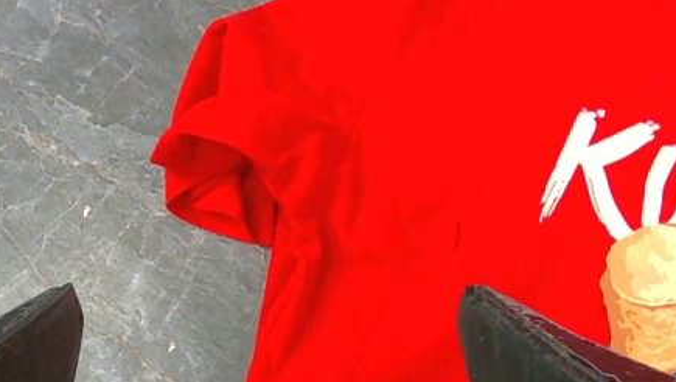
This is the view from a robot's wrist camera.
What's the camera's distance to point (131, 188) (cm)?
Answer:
~29.6 centimetres
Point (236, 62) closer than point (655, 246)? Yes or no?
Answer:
yes
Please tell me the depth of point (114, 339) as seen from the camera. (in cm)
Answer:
~27.3 centimetres
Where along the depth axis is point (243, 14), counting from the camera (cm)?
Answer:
~29.6 centimetres
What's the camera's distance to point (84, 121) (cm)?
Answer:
~30.6 centimetres
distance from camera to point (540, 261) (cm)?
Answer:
~29.8 centimetres
